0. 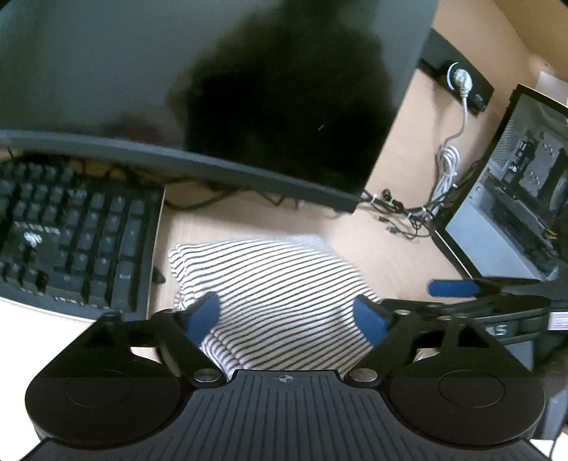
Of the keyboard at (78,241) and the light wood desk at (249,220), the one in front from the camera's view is the keyboard.
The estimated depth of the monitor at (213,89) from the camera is 16.4 centimeters.
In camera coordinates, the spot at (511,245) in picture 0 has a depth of 35.5 centimeters.
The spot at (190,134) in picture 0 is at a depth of 17.9 centimeters.
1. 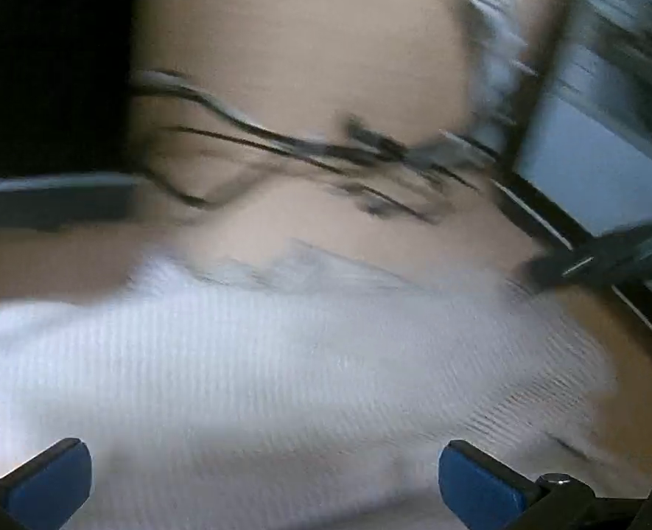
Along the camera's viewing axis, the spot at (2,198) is 17.4 centimeters out.
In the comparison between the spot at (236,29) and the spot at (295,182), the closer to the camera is the spot at (236,29).
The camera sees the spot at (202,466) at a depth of 20.2 centimeters.
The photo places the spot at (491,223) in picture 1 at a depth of 48.2 centimeters.
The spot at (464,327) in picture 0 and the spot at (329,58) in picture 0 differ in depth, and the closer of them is the spot at (464,327) in picture 0.
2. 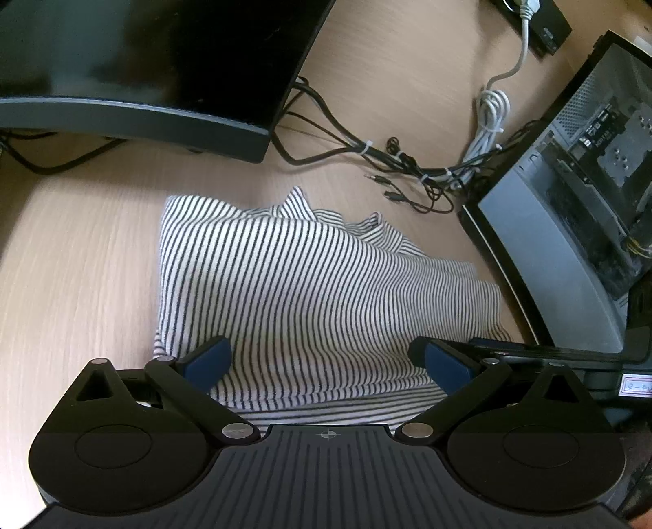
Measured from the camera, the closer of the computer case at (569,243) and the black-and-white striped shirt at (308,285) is the black-and-white striped shirt.
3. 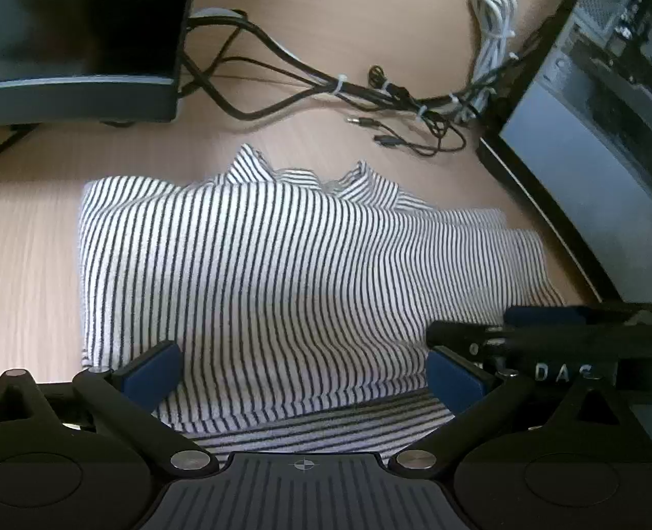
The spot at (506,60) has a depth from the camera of 37.9 centimeters.
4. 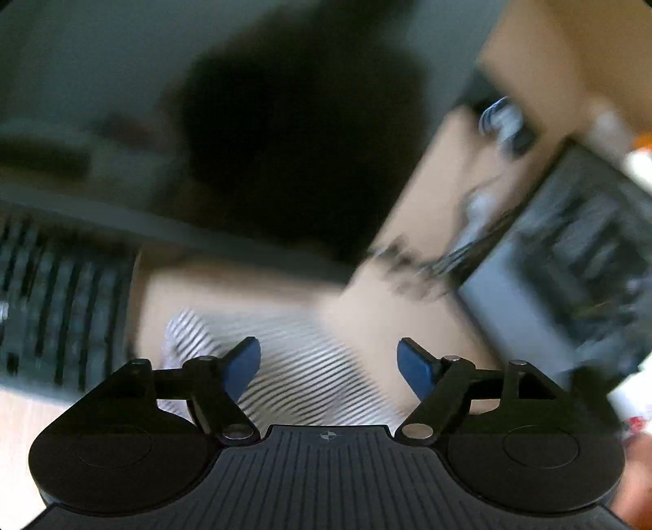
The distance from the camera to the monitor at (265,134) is 17.0 centimeters.
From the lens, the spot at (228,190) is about 18.4 centimeters away.
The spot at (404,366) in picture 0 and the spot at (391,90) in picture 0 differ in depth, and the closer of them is the spot at (404,366) in picture 0.
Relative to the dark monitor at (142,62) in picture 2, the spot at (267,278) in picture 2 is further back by 8.3 centimeters.
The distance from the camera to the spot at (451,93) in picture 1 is 49.7 centimeters.
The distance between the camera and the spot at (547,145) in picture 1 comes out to 44.6 centimeters.
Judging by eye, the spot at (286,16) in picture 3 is 30.7 centimeters from the camera.
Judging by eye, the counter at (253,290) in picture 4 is 32.8 centimeters from the camera.
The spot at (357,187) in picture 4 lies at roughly 21.2 centimeters from the camera.
